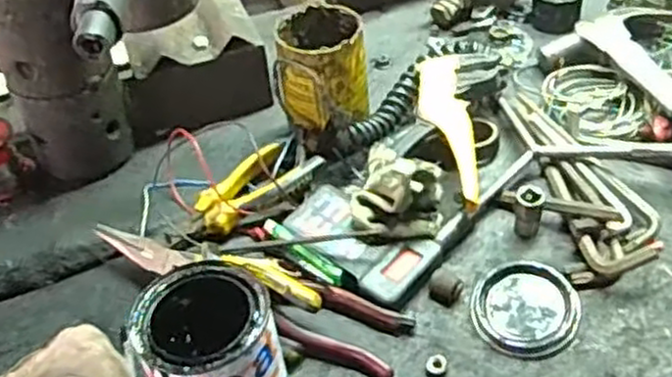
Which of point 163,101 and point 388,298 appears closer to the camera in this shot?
point 388,298

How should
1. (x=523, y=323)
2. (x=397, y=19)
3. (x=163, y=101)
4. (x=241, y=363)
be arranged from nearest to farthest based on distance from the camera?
1. (x=241, y=363)
2. (x=523, y=323)
3. (x=163, y=101)
4. (x=397, y=19)

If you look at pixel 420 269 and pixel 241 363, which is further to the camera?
pixel 420 269

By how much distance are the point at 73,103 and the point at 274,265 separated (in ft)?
0.727

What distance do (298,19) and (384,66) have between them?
0.149m

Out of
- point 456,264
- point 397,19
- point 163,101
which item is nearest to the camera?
point 456,264

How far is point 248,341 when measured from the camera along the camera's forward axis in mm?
443

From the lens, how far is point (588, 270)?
57.2cm

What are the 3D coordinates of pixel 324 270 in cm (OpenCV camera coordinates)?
(-0.9, 6.3, 58.2)

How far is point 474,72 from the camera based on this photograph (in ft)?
2.206

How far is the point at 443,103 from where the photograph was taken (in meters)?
0.654

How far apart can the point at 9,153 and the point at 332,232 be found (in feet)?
1.015

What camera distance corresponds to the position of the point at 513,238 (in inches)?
24.14

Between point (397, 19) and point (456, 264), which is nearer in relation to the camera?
point (456, 264)

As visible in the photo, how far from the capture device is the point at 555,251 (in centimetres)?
59.7

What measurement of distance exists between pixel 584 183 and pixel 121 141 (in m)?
0.410

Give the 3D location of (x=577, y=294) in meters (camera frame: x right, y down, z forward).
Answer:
(0.175, 0.077, 0.549)

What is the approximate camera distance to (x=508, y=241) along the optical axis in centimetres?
61.1

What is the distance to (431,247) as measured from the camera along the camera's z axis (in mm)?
585

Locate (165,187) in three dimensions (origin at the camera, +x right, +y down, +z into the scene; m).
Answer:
(-0.151, -0.001, 0.676)

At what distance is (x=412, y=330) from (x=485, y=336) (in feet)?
0.172

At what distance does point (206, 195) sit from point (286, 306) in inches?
5.14

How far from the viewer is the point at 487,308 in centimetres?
55.5
